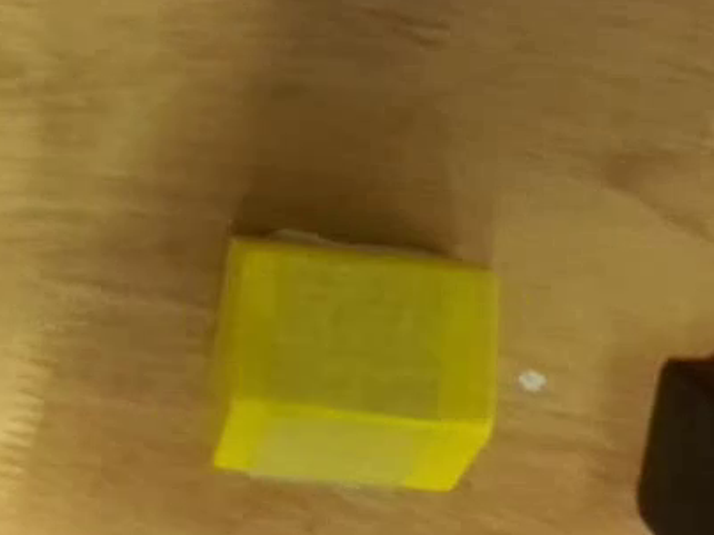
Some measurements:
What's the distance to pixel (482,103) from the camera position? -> About 22.4 centimetres
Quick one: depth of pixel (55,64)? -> About 21.1 centimetres
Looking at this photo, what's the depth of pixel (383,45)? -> About 21.8 centimetres
